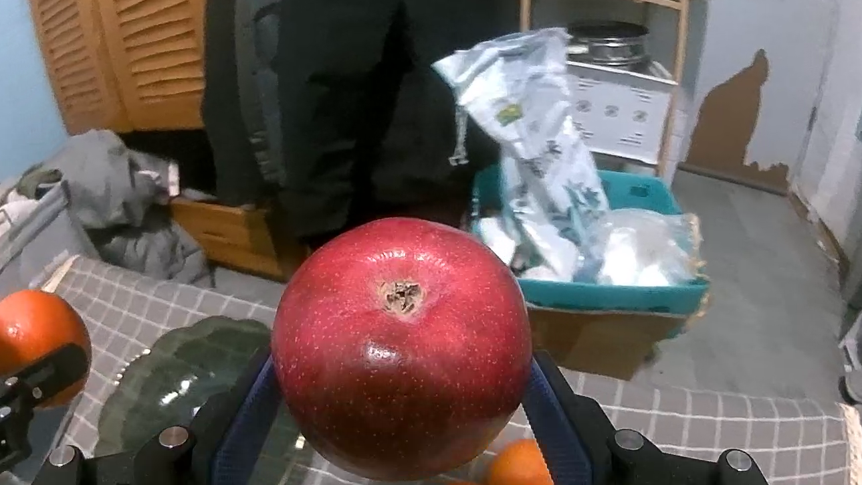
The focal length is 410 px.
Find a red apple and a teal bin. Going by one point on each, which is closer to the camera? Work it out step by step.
Red apple: pixel (402, 330), depth ≈ 8.3 cm
Teal bin: pixel (628, 190), depth ≈ 65.8 cm
Compare the depths: 8.3 < 65.8
Closer: red apple
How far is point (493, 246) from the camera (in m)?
0.60
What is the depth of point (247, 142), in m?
0.65
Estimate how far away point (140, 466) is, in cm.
5.8
